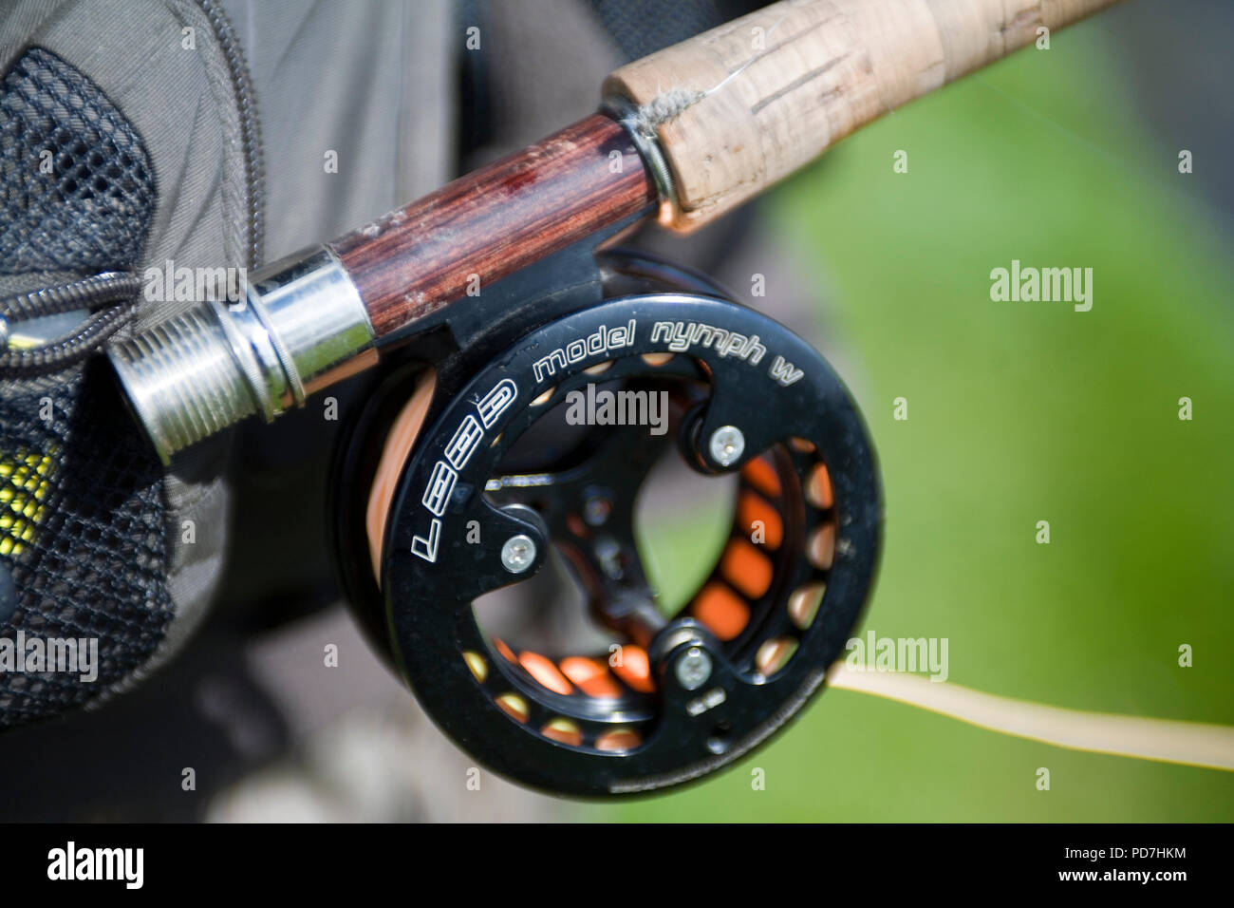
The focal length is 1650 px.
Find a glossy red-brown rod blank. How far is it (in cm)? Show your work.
Pixel: (496, 220)
Endpoints: (358, 287), (637, 153)
Size in the image = √((637 - 358)² + (287 - 153)²) = 310 px
Actual size ≈ 4.9 cm
Depth = focal length × actual size / size in the image = 1650 × 4.9 / 310 = 26.1 cm
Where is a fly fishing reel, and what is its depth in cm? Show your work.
Pixel: (564, 525)
Endpoints: (353, 603), (871, 463)
Size in the image = √((871 - 353)² + (603 - 463)²) = 537 px
Actual size ≈ 9.3 cm
Depth = focal length × actual size / size in the image = 1650 × 9.3 / 537 = 28.6 cm
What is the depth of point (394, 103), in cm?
31.9
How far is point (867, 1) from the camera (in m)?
0.284
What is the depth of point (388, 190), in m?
0.319
